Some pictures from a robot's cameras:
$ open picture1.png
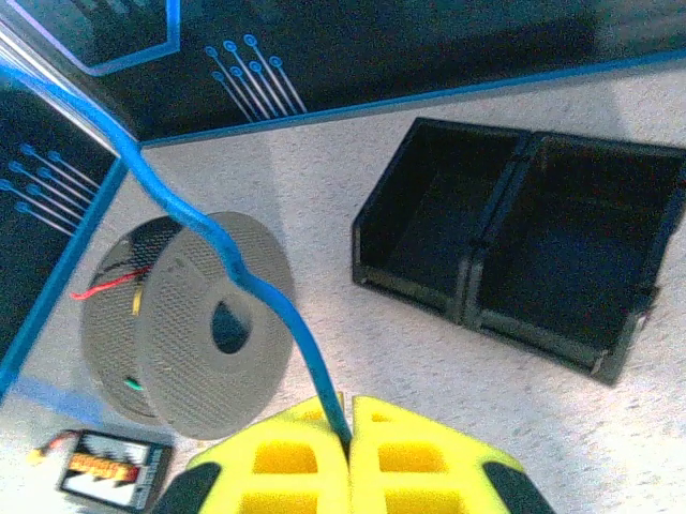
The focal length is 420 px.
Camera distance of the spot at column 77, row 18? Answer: 610 millimetres
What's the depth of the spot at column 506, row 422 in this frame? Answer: 341 millimetres
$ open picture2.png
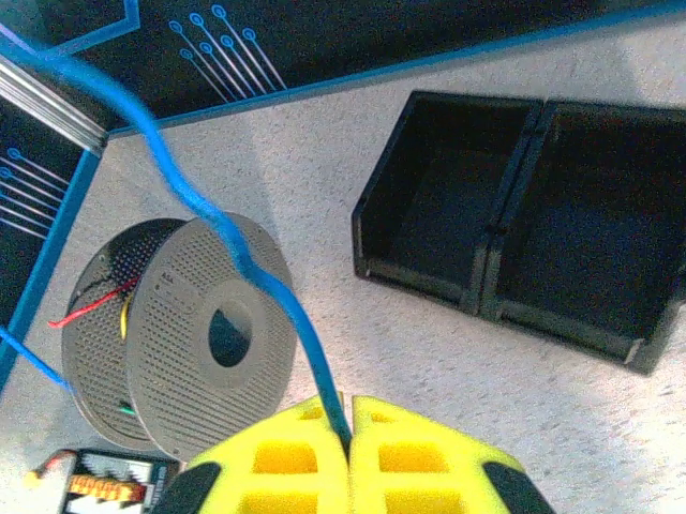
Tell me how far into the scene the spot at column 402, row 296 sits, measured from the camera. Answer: 406 millimetres
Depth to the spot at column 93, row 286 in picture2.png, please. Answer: 304 millimetres
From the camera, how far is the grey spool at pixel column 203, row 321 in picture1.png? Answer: 344 millimetres
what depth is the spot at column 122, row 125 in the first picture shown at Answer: 827 millimetres
